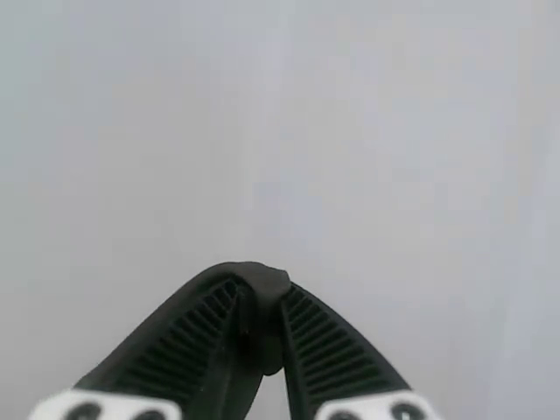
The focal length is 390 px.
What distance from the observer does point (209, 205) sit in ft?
1.318

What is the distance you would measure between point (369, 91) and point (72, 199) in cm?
32.0

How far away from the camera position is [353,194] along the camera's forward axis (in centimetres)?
40.2

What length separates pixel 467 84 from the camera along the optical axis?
0.388 meters

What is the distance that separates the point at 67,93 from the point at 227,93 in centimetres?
15.6

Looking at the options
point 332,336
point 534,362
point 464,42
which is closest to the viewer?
point 332,336

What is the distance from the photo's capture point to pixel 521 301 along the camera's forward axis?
0.415 m

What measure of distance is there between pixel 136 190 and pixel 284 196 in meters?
0.150

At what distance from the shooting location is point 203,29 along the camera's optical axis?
0.380 metres

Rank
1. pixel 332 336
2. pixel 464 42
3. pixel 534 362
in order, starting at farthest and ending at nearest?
1. pixel 534 362
2. pixel 464 42
3. pixel 332 336

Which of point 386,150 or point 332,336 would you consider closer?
point 332,336

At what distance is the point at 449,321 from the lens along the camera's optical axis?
1.375 ft

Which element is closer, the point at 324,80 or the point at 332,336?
the point at 332,336

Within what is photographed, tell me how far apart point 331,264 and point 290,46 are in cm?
22.1

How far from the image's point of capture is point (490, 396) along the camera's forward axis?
430 mm

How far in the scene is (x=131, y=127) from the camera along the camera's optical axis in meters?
0.392

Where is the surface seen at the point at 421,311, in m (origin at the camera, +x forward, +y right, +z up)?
(0.418, 0.141, -0.107)

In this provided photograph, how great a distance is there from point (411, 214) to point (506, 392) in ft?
0.734

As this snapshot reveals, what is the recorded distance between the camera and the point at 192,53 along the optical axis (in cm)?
38.3

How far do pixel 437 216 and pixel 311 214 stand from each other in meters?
0.130

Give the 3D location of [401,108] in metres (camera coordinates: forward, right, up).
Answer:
(0.391, 0.112, 0.101)

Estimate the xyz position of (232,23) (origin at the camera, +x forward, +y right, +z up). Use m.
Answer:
(0.380, -0.054, 0.180)

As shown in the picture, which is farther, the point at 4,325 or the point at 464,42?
the point at 4,325
